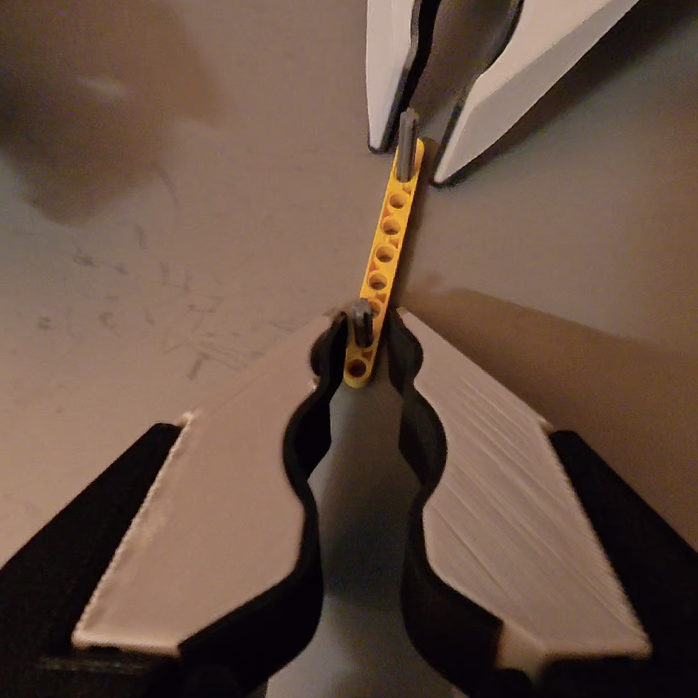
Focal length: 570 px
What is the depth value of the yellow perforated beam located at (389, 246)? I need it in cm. Estimated at 16 cm.
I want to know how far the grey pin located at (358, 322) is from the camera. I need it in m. I'd estimate 0.15 m.
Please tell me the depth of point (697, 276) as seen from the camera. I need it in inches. Somewhere near 6 in.
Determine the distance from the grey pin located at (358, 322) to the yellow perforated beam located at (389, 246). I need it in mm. Somewhere around 24 mm.
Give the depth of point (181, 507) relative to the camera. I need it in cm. Maybe 8 cm.
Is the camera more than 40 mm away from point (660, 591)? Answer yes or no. Yes
